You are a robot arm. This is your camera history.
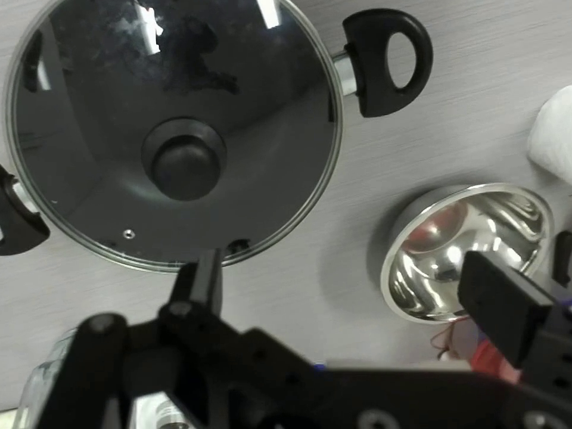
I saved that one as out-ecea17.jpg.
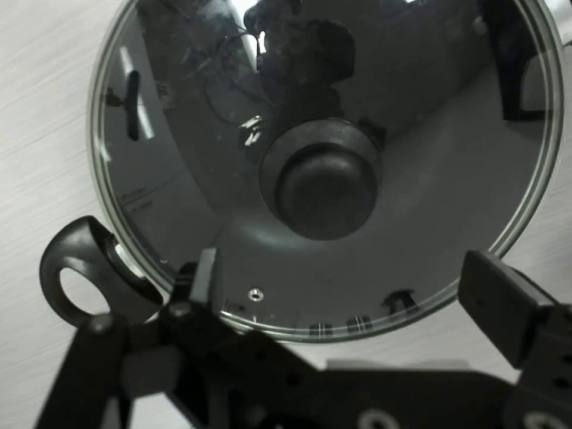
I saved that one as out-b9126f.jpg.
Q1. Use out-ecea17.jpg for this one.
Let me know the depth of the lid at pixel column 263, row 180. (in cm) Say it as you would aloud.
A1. thirty-seven centimetres

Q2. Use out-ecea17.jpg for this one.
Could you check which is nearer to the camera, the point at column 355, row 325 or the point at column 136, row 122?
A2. the point at column 136, row 122

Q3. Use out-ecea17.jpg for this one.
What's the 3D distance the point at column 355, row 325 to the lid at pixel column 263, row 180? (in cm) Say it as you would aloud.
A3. thirty-six centimetres

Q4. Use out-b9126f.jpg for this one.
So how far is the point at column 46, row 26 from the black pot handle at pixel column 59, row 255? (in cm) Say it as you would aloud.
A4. sixteen centimetres

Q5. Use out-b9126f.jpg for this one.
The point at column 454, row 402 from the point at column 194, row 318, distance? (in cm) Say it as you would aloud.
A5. six centimetres

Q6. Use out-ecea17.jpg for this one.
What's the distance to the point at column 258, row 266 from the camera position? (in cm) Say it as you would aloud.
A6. fifty-five centimetres

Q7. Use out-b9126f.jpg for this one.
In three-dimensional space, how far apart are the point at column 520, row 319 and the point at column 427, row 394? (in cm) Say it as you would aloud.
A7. six centimetres

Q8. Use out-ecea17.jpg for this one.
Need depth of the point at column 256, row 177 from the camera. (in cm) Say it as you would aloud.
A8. thirty-six centimetres

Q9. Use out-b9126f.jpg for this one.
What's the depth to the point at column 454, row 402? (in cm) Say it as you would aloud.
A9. nine centimetres

